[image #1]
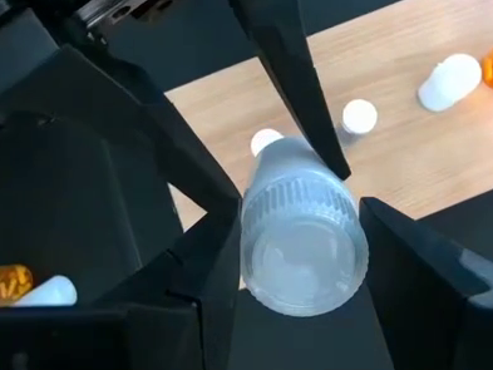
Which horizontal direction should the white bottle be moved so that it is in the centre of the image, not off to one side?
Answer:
left
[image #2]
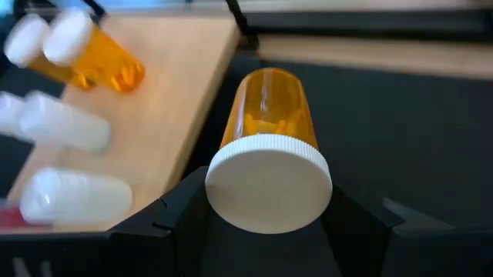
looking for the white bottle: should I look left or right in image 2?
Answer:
left
